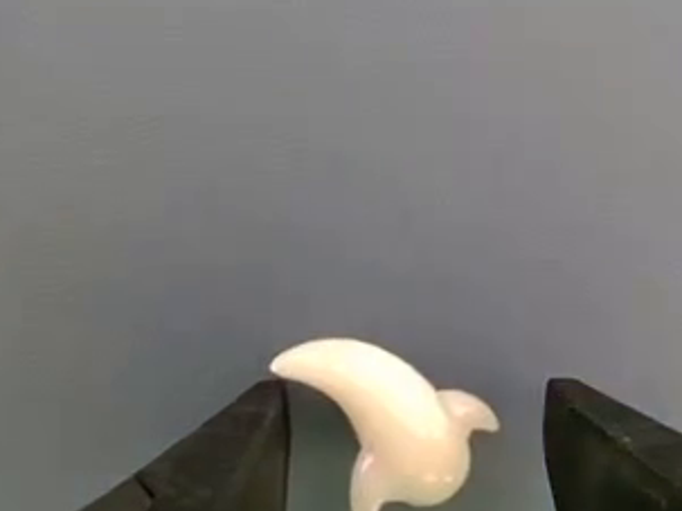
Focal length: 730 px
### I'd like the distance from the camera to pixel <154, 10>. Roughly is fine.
92 mm

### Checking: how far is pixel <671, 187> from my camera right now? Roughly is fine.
105 mm

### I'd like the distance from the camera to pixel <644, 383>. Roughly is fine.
110 mm

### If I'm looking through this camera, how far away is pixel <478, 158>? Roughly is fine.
101 mm

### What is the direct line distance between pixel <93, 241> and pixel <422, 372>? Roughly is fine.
49 mm

